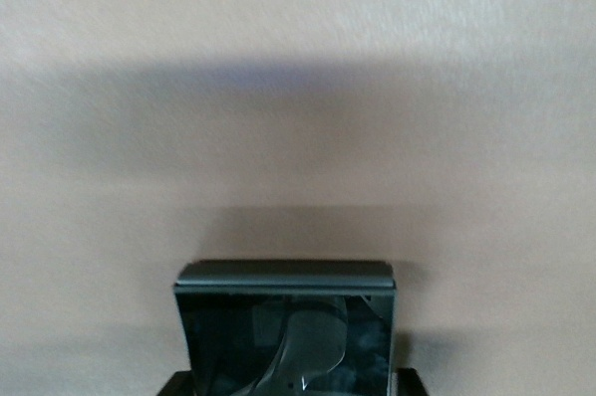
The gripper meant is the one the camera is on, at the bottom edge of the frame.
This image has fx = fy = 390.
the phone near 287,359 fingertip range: 0.035 m.
